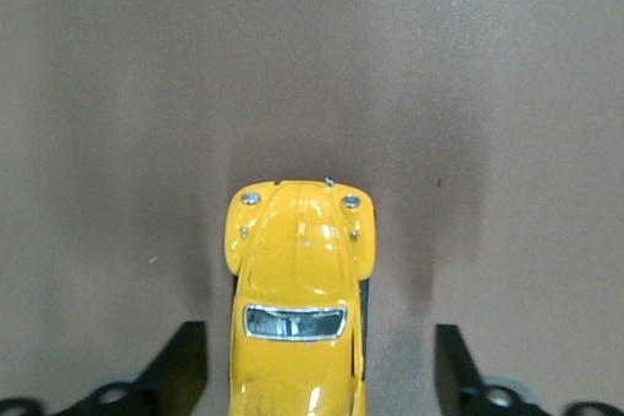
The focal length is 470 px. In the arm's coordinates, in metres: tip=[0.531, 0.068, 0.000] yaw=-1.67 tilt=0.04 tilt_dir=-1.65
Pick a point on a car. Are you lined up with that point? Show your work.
Car: at (298, 327)
Where the gripper would land: (324, 340)
Offset right in the picture: about -0.007 m
Offset up in the picture: about 0.017 m
Picture right, in the arm's axes = (cos(yaw), sin(yaw)) = (cos(-1.67), sin(-1.67)) = (-0.099, -0.995)
Picture up, in the arm's axes = (-sin(yaw), cos(yaw)) = (0.995, -0.099)
Move = offset right * picture right + offset up * picture up = -0.007 * (-0.099, -0.995) + 0.017 * (0.995, -0.099) = (0.018, 0.005) m
New position = tip + move = (0.531, 0.068) + (0.018, 0.005) = (0.549, 0.073) m
Distance to move = sqrt(0.018^2 + 0.005^2) = 0.019 m
Lined up (within 0.02 m)? 0.019 < 0.02, so yes
